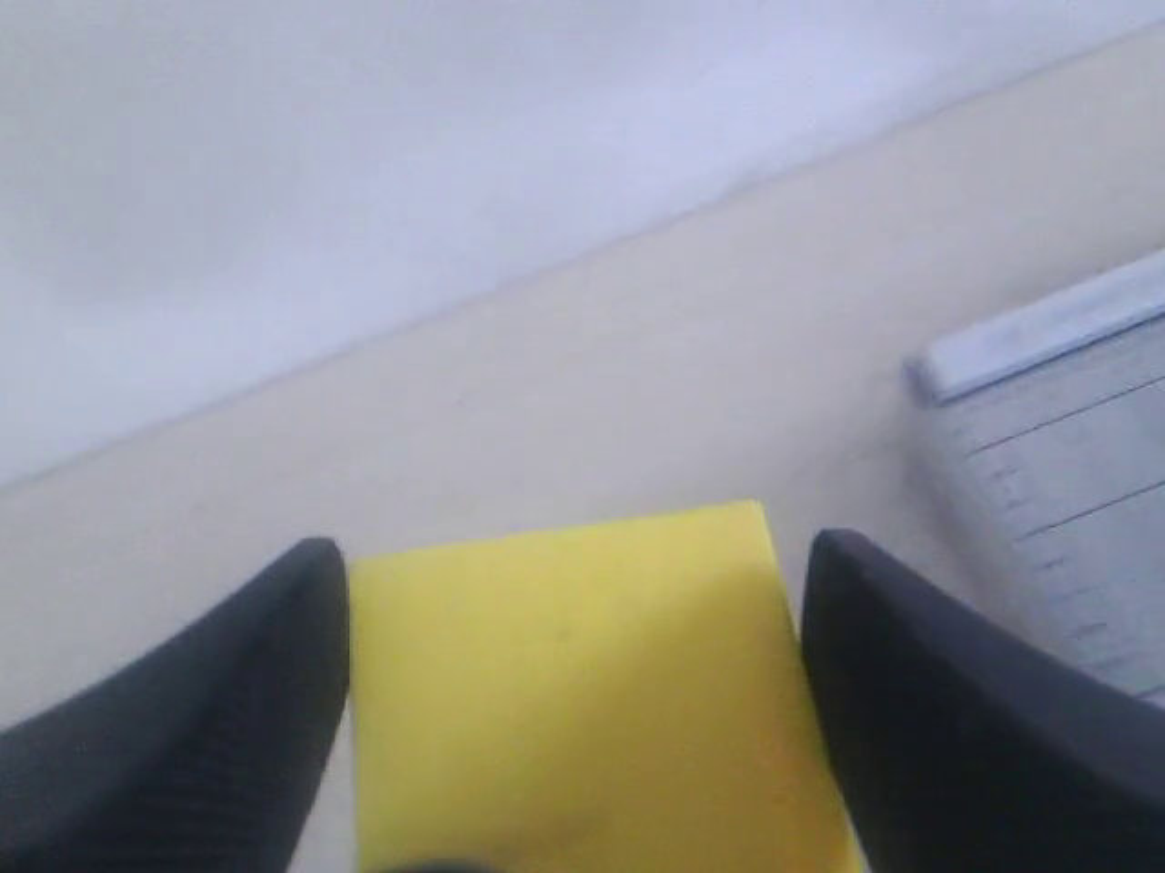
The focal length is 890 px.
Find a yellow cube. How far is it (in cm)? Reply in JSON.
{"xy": [579, 699], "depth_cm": 10.5}
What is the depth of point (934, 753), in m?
0.091
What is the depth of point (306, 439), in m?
0.410
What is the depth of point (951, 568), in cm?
29.9
